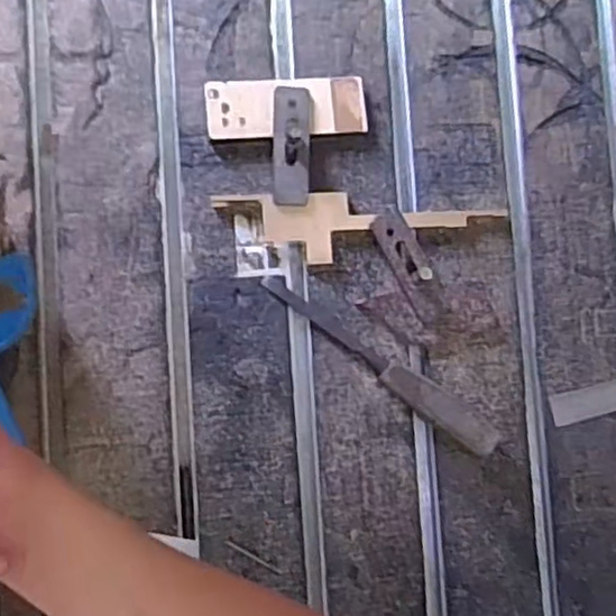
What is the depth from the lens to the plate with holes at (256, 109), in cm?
60.9
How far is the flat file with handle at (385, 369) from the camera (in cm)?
59.6
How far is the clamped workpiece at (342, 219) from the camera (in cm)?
61.1
